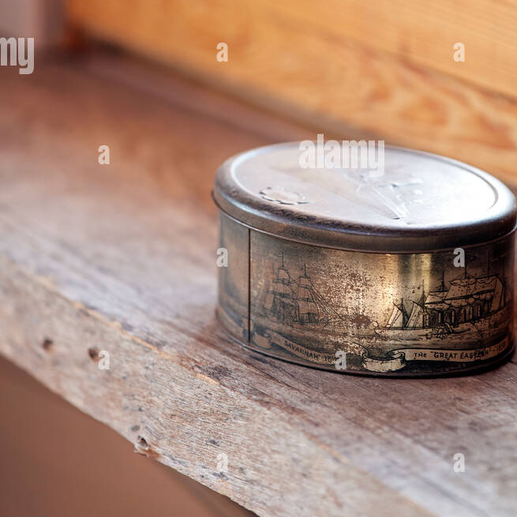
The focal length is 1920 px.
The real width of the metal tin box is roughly 145 mm.
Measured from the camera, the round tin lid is 959 mm away.
